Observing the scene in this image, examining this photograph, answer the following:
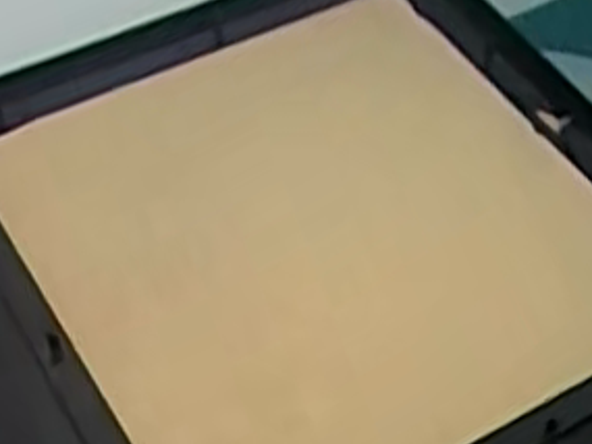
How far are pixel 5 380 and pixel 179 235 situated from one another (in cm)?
11.9

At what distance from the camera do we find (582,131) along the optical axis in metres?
0.557

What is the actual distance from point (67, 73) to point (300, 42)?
0.110m

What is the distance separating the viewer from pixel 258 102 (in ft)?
1.921

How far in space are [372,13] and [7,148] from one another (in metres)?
0.181

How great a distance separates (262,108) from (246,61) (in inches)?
1.02

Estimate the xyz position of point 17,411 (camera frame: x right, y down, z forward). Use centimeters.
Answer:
(-9.9, 6.8, 45.2)

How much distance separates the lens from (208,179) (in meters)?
0.552

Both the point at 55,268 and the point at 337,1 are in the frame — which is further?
the point at 337,1

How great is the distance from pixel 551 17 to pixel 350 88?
22.9 cm

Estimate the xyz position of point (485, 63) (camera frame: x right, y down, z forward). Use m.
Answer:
(0.086, -0.072, 0.574)

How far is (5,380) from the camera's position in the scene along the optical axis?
0.462 metres

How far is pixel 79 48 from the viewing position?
1.876 feet

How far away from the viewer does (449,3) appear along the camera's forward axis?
0.587 metres

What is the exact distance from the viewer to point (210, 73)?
0.590 meters

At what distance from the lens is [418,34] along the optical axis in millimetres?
585

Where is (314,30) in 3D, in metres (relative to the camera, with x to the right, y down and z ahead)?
(0.009, -0.092, 0.603)

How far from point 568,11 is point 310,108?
253 millimetres

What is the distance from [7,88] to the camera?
1.814ft
